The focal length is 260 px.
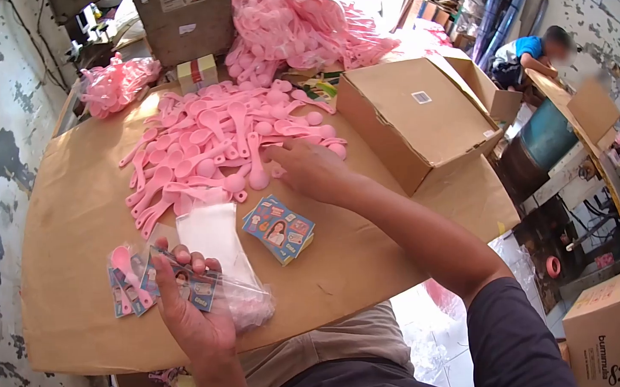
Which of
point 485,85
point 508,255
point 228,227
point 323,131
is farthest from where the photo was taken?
point 485,85

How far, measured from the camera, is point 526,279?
122.6 cm

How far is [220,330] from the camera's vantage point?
0.828ft

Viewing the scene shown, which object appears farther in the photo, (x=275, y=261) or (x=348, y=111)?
(x=348, y=111)

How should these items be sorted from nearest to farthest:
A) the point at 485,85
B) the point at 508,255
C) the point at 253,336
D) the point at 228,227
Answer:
the point at 253,336 < the point at 228,227 < the point at 508,255 < the point at 485,85

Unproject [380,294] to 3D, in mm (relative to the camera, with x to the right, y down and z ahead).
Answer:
(108, 153, 367)

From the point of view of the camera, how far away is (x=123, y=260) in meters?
0.342

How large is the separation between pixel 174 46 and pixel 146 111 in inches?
7.02

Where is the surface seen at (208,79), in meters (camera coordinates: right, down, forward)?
(-0.251, -0.286, 0.576)

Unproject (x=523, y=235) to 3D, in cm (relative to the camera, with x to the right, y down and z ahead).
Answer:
(154.6, 27.7, 140.9)

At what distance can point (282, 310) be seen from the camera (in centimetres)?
35.0

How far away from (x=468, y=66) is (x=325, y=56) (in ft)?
5.862

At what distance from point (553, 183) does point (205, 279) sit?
2044 mm

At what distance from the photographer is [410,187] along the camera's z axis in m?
0.438

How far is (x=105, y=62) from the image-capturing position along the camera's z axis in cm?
54.9

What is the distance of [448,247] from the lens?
307 mm

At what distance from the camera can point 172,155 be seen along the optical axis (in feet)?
1.439

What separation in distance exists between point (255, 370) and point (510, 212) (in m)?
0.644

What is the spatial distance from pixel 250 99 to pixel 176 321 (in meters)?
0.427

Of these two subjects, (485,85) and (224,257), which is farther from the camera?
(485,85)

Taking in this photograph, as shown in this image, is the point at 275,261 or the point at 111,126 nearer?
the point at 275,261

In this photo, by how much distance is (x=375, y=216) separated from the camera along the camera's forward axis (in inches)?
13.94

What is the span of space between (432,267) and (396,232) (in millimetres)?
79
